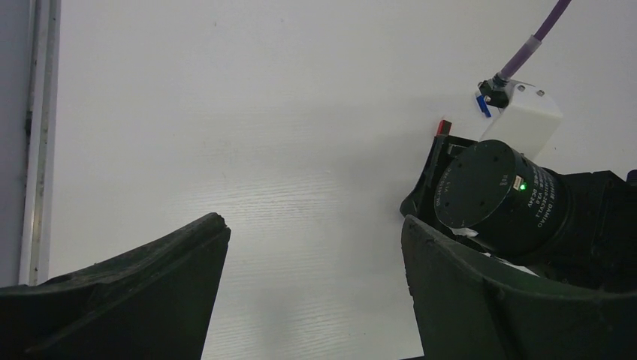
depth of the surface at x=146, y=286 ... 8 centimetres
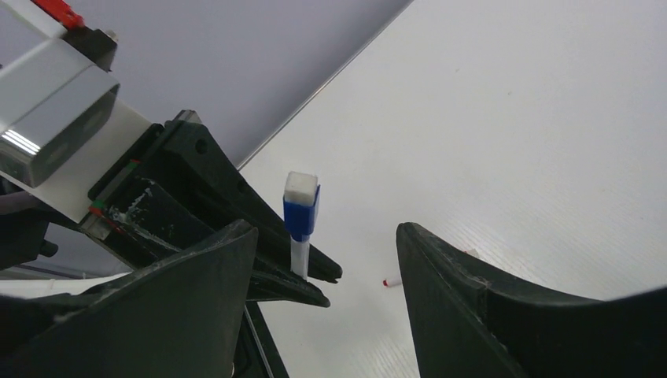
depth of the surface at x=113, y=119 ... 16 centimetres
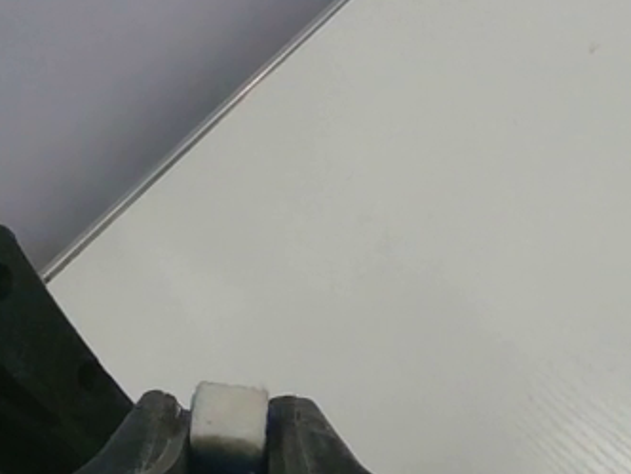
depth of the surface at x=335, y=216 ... 55 centimetres
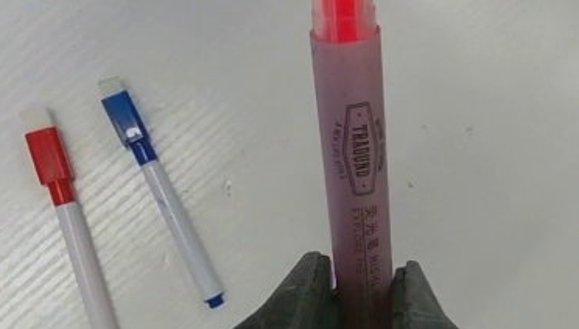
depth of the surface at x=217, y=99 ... 33 centimetres
